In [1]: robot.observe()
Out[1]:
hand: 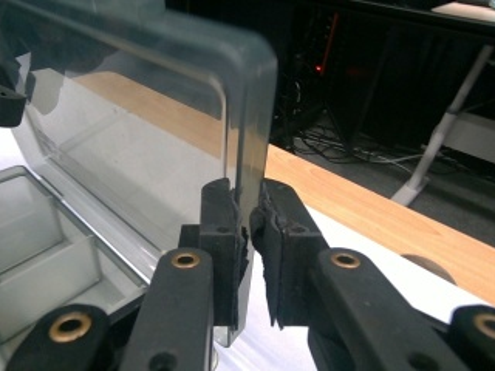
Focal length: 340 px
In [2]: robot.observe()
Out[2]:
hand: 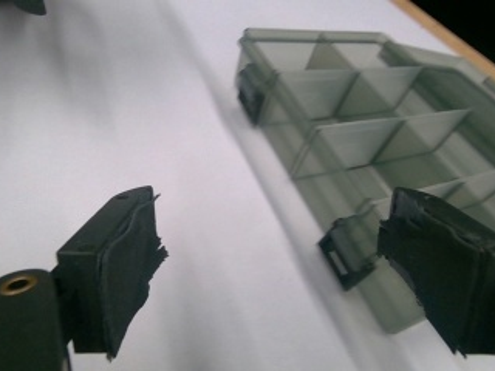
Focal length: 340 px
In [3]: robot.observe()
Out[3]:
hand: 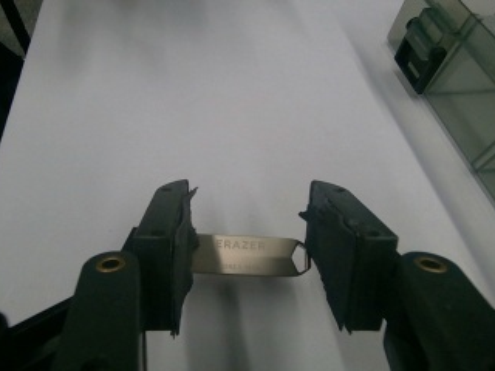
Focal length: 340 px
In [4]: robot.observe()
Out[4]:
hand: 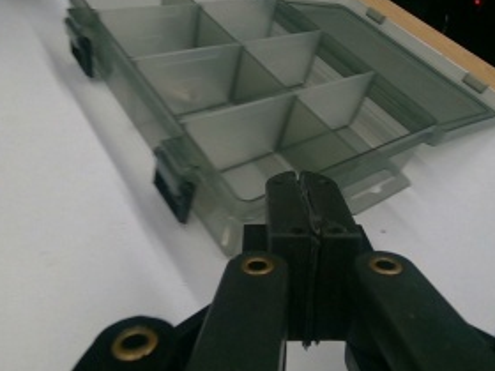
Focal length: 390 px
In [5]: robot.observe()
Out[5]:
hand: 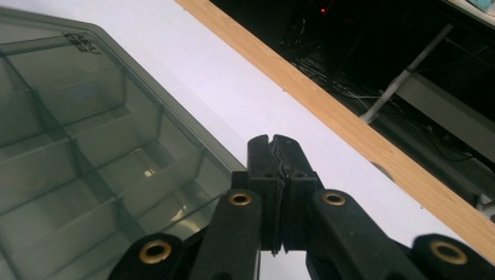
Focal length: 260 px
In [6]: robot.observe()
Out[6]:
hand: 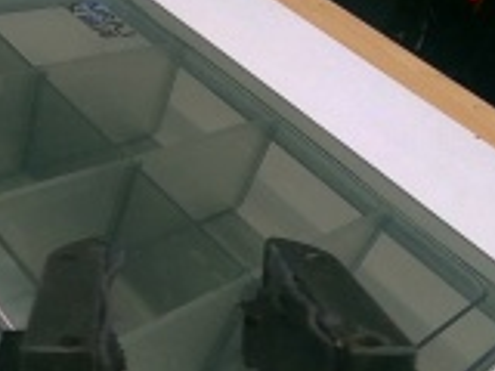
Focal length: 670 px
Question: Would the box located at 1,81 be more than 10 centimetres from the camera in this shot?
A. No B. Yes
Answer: B

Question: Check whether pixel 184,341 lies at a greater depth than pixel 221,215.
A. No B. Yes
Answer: A

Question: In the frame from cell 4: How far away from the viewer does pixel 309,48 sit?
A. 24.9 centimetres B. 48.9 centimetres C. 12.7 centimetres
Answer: A

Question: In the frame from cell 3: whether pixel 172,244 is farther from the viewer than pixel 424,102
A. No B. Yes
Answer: A

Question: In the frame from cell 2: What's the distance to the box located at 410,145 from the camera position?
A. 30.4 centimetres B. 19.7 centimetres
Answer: B

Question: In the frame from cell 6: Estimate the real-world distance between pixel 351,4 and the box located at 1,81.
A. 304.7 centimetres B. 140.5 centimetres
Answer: B

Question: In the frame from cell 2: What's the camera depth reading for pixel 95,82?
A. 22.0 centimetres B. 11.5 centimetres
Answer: A

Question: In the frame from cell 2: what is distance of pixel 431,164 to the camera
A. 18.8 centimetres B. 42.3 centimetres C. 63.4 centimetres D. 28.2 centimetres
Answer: A

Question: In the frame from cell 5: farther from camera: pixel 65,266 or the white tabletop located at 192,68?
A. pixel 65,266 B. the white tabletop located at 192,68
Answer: B

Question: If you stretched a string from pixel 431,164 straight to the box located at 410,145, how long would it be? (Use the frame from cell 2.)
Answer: 1.6 centimetres

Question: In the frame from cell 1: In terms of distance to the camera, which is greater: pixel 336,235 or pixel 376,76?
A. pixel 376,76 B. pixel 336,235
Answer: A

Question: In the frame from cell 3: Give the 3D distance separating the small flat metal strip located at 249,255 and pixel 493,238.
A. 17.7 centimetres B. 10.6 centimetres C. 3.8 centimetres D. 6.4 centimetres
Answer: B

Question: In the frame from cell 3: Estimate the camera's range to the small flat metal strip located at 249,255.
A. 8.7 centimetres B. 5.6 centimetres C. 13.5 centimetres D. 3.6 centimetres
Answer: A

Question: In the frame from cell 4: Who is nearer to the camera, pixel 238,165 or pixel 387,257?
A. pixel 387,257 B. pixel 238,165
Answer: A

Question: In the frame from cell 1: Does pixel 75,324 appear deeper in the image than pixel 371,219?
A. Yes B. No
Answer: B

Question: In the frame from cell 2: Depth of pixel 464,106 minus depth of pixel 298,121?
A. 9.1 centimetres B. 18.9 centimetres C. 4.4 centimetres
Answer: C

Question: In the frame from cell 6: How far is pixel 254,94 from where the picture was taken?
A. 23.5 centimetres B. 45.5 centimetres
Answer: A

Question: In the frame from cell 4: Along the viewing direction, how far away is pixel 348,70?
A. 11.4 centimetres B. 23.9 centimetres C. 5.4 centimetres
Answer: B

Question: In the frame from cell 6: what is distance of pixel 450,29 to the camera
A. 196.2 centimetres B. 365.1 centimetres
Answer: A

